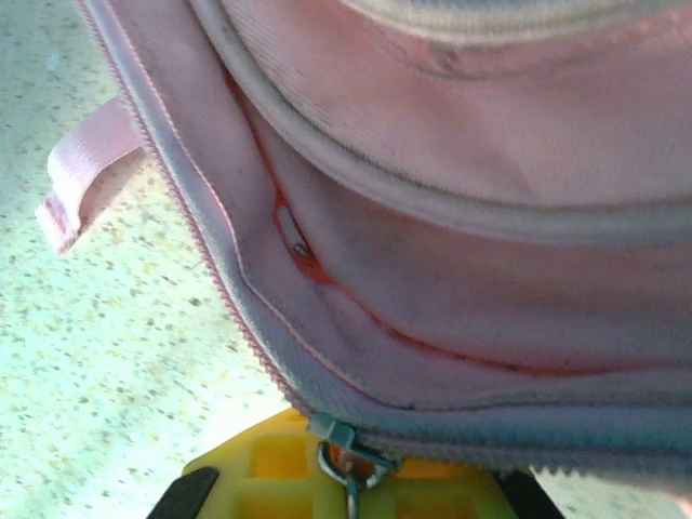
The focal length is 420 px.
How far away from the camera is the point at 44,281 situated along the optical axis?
19.1 centimetres

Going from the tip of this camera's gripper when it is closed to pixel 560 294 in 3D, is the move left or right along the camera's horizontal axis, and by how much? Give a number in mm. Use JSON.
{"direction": "right", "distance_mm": 42}

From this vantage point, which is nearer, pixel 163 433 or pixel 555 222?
pixel 555 222

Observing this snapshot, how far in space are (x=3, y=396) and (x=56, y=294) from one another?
0.056 m

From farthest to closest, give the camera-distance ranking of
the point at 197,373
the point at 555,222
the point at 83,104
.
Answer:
1. the point at 83,104
2. the point at 197,373
3. the point at 555,222

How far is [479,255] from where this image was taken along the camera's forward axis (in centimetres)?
9.1

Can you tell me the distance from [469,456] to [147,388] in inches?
5.85

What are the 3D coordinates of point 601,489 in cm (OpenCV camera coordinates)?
(7.4, 6.6, 12.2)

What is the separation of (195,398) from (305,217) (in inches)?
4.14

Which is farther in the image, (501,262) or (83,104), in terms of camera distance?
(83,104)

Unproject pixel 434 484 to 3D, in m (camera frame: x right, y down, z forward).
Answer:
(0.012, 0.031, 0.059)

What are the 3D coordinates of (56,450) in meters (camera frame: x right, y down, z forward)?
(-0.128, 0.082, 0.184)

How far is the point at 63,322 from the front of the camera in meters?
0.186

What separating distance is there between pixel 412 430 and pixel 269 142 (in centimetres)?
7.0

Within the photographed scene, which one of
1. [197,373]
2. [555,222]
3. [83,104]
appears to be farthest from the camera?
[83,104]

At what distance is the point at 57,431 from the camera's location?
0.604 feet

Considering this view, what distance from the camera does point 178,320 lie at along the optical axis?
168 mm

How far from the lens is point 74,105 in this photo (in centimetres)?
19.1

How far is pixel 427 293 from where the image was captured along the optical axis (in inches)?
3.53

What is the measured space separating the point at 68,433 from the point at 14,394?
0.036 meters

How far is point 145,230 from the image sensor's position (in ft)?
0.575

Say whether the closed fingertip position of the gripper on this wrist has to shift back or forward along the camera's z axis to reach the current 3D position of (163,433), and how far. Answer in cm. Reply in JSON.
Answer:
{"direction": "forward", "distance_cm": 7.5}

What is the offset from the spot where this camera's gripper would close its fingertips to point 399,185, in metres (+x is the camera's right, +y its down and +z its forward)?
(0.010, -0.052, 0.001)

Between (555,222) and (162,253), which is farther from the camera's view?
(162,253)

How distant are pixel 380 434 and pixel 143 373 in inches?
5.56

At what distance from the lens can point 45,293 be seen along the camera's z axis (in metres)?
0.190

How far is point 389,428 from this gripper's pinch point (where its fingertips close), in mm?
31
